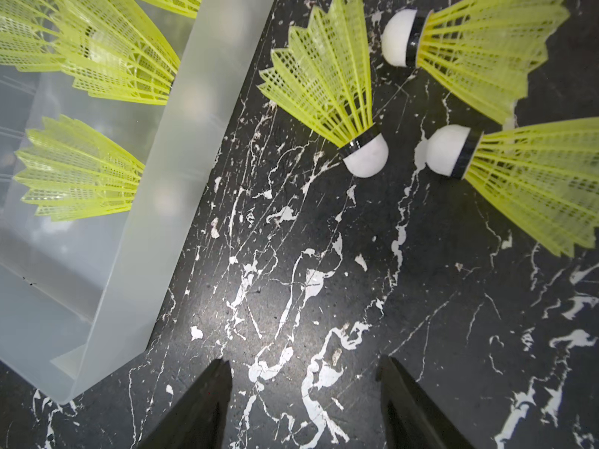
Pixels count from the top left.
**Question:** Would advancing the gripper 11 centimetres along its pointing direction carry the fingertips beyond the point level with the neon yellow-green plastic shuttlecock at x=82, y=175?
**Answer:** yes

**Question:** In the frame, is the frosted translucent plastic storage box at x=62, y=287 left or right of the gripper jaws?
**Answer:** left

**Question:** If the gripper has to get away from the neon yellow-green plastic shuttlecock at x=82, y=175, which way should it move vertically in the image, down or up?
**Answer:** down

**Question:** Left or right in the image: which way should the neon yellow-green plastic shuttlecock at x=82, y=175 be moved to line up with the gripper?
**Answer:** right

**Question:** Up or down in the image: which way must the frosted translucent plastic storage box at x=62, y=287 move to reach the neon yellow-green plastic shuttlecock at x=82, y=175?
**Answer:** up

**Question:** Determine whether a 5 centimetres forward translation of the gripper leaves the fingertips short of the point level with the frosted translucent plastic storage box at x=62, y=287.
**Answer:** yes

